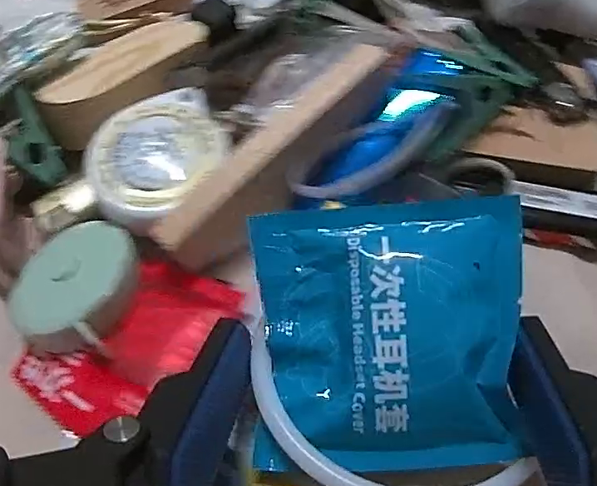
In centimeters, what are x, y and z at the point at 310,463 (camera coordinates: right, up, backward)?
(0.1, -4.7, -10.3)

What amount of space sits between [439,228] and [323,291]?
29 millimetres

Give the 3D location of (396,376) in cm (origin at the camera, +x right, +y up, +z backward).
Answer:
(2.0, -2.8, -10.3)

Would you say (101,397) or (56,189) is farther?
(56,189)

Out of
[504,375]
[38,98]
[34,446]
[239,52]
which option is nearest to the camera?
[504,375]

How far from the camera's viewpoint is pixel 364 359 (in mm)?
105

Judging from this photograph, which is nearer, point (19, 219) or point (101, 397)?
point (101, 397)

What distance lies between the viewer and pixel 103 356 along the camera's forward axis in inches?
5.55

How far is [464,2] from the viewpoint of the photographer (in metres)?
0.25

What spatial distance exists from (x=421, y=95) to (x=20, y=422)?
169 mm

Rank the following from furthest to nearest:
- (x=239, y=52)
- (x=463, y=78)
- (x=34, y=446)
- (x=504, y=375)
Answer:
1. (x=239, y=52)
2. (x=463, y=78)
3. (x=34, y=446)
4. (x=504, y=375)

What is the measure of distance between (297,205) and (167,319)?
0.06 m

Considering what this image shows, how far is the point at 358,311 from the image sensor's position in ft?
0.36

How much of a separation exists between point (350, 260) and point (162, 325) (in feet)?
0.21

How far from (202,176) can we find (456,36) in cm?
12.5

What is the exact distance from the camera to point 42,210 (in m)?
0.17

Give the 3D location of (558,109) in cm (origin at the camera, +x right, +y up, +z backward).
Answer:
(9.7, 5.0, -17.0)

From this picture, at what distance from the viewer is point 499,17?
0.634ft

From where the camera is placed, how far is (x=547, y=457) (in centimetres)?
8.2

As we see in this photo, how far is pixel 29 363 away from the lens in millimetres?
146

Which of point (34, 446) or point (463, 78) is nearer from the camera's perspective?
point (34, 446)

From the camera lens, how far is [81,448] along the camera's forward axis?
0.249 feet
